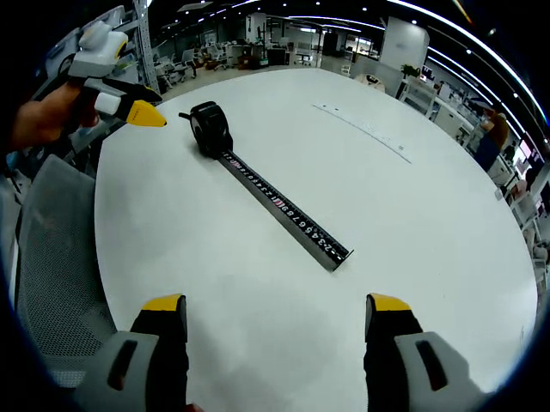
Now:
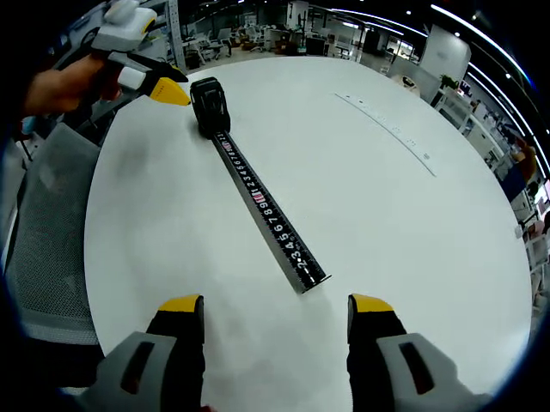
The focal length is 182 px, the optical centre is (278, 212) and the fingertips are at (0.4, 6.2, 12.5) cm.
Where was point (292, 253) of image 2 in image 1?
[318, 241]
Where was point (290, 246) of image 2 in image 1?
[316, 236]
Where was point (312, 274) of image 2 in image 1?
[338, 253]
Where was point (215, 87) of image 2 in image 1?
[217, 110]
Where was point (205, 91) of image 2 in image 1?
[209, 115]
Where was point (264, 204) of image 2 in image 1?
[285, 208]
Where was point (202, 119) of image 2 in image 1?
[205, 141]
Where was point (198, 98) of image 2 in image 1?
[203, 122]
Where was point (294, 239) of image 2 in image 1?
[317, 230]
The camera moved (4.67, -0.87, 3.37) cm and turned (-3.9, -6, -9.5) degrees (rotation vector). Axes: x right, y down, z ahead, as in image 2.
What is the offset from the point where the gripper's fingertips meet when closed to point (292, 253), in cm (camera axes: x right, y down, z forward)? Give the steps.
Same point in image 1: (318, 241)
Lens distortion: small
Without the rotation = (318, 241) rotated by (3.9, 6, 9.5) degrees = (333, 237)
Disparity in x = 333 − 292 = 41 px
Pixels from centre = 333 − 278 = 55 px
Depth = (focal length × move right − pixels from centre × move ahead) ÷ disparity = (182 × 4.67 − 55 × 3.37) ÷ 41 = (849.94 − 185.35) ÷ 41 = 664.59 ÷ 41 = 16.2 cm
Right of the camera ≈ 1.3 cm
Down from the camera ≈ 3.8 cm
From the fingertips = (right, down, depth) − fingertips = (1.3, 3.8, 16.2) − (0.4, 6.2, 12.5) = (0.9, -2.4, 3.7) cm
Between the fingers? no
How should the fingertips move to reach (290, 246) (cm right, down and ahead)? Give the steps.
Same point in image 1: (316, 236)
Lens distortion: small
Without the rotation = (316, 236) rotated by (3.9, 6, 9.5) degrees = (332, 232)
Disparity in x = 332 − 290 = 42 px
Pixels from centre = 332 − 278 = 54 px
Depth = (focal length × move right − pixels from centre × move ahead) ÷ disparity = (182 × 4.67 − 54 × 3.37) ÷ 42 = (849.94 − 181.98) ÷ 42 = 667.96 ÷ 42 = 15.9 cm
Right of the camera = (x − centre x) × depth ÷ focal length = (290 − 278) × 15.9 ÷ 182 = 1.0 cm
Down from the camera = (y − centre y) × depth ÷ focal length = (246 − 212) × 15.9 ÷ 182 = 3.0 cm
From the fingertips = (right, down, depth) − fingertips = (1.0, 3.0, 15.9) − (0.4, 6.2, 12.5) = (0.6, -3.2, 3.4) cm
Between the fingers? no
